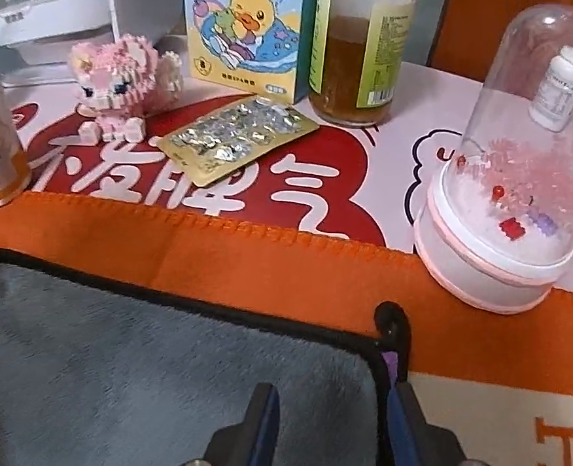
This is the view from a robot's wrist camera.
1. How far away does the spot at pixel (198, 264) sit from the point where this was shot? Round it.
23 cm
2. Give the pixel coordinates of a pink-based dome.
(534, 154)
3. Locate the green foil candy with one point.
I don't see a green foil candy.
4. is the spot at pixel (173, 304) further away than 9 cm from cam
True or false?
true
